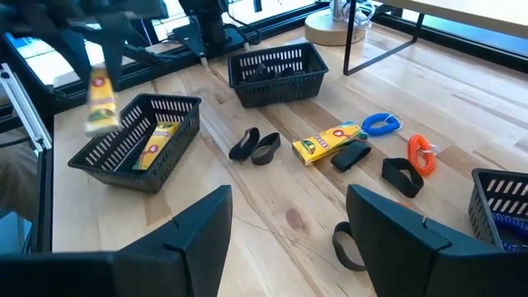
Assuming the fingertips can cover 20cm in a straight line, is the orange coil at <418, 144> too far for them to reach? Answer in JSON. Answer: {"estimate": true}
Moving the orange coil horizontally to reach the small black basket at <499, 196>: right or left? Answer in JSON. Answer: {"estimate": "right"}
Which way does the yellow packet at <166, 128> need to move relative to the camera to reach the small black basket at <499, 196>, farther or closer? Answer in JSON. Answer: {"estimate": "closer"}
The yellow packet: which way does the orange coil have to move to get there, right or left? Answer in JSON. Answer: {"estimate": "left"}
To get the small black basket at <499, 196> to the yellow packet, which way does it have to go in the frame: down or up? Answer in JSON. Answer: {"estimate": "up"}
